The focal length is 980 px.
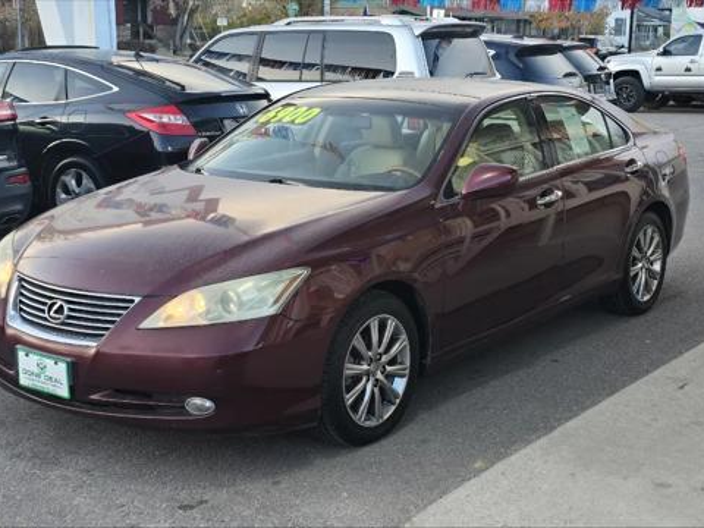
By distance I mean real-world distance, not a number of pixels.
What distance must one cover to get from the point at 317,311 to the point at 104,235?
1.03 m

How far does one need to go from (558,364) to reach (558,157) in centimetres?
111

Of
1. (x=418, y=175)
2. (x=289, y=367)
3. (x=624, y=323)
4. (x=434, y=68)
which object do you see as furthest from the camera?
(x=434, y=68)

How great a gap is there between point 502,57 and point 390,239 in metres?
9.19

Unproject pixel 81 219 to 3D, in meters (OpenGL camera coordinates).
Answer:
(-1.22, 0.20, -4.46)

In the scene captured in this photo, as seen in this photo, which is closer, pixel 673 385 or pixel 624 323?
pixel 673 385

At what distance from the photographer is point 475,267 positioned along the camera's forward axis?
14.9 ft

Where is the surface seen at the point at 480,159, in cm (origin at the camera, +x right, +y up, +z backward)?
(63, 52, -478)

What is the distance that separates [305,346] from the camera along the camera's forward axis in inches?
147

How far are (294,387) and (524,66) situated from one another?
32.1 ft

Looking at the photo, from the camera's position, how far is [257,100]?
8.70 metres

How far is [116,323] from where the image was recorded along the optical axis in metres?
3.69

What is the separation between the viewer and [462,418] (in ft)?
14.4

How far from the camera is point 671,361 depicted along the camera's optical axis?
203 inches

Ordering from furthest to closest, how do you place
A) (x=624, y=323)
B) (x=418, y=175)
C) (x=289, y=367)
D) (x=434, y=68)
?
1. (x=434, y=68)
2. (x=624, y=323)
3. (x=418, y=175)
4. (x=289, y=367)

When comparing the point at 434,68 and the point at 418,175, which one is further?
the point at 434,68

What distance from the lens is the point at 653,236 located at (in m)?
6.06

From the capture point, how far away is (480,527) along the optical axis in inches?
133

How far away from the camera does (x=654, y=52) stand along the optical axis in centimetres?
2309

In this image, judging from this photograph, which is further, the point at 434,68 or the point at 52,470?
the point at 434,68

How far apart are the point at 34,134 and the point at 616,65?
17.8m

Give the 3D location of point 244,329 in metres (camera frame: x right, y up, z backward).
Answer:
(-0.40, -0.24, -3.63)

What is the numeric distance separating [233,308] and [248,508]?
2.40 feet
